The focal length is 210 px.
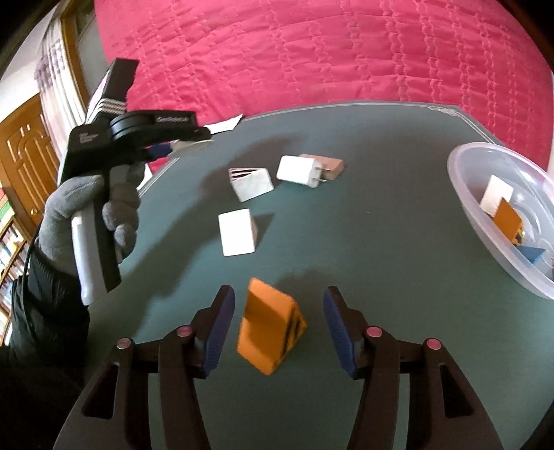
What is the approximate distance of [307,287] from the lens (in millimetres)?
155

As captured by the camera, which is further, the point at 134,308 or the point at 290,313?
the point at 134,308

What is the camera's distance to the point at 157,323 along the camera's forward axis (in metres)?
0.164

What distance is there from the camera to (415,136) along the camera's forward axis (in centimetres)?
27.2

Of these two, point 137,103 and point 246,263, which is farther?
point 137,103

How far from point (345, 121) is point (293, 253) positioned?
1.075 ft

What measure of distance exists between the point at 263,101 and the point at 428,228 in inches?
22.45

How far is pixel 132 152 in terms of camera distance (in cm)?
14.2

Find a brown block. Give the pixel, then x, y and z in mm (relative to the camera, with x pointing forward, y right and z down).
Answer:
[329, 164], at (238, 61, -82)

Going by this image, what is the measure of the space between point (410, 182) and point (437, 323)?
0.524ft

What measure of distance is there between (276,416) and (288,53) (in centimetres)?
67.2

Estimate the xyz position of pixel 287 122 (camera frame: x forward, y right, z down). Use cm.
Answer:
(43.6, 2.2, -25.2)

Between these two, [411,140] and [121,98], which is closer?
[121,98]

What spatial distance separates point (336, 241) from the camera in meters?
0.177

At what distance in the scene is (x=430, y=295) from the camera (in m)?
0.118

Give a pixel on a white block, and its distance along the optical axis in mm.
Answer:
(237, 232), 194 mm

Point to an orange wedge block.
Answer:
(270, 325)

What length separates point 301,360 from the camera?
118mm

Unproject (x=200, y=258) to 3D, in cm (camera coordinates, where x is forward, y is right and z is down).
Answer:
(20.7, -7.8, 2.6)

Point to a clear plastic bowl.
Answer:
(498, 148)

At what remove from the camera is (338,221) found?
192 mm

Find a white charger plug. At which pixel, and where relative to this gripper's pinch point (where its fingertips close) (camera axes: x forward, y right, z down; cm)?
[299,171], offset (9.1, 2.2, -10.3)
